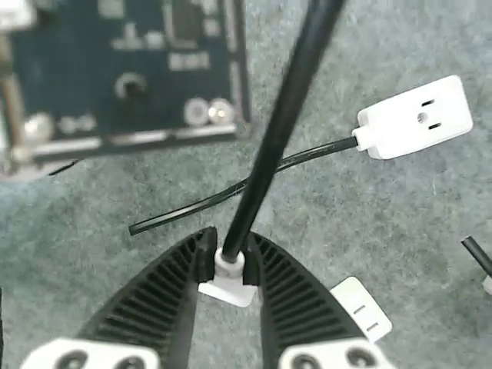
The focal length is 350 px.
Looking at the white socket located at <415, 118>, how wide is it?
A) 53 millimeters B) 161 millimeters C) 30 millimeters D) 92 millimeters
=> C
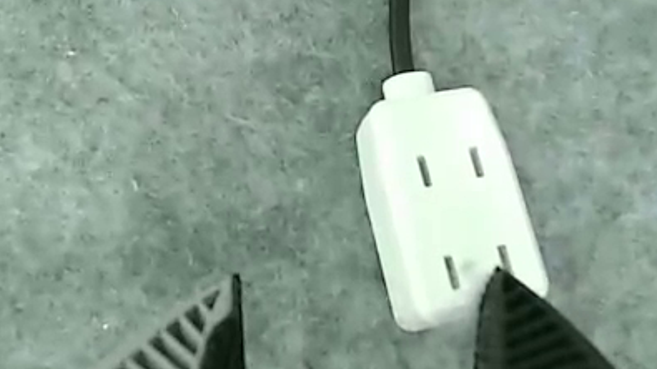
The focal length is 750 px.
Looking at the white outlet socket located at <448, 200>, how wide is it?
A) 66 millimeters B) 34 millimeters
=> B
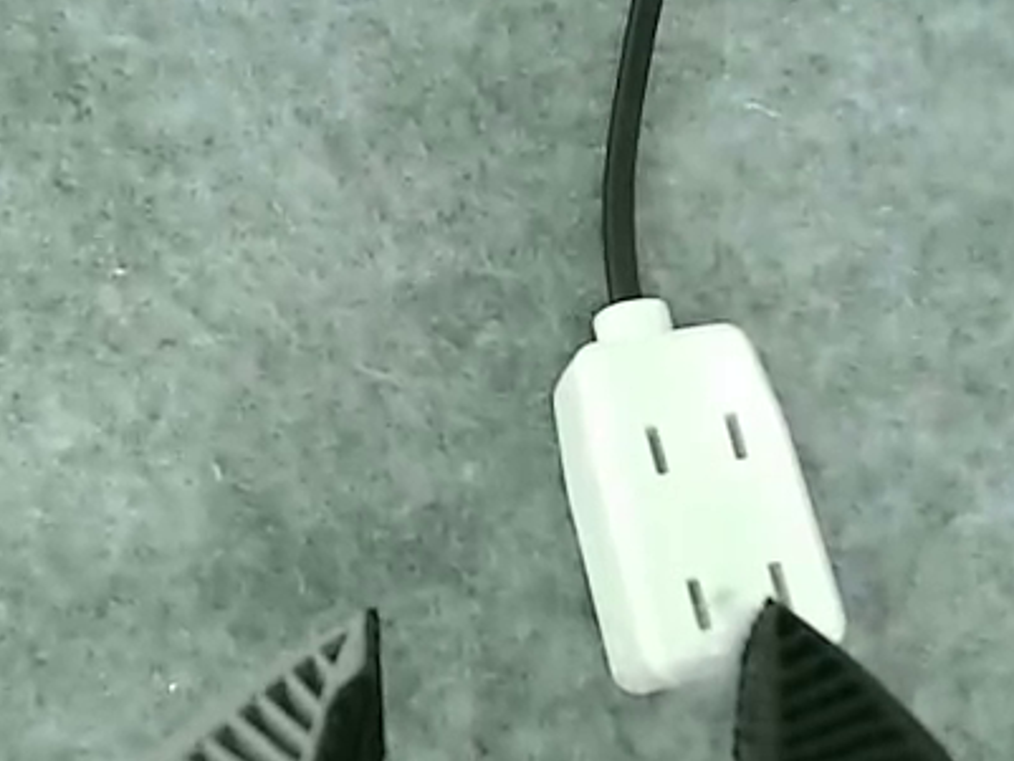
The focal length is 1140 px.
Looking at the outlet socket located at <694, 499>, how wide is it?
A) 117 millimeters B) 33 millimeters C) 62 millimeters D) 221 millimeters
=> B
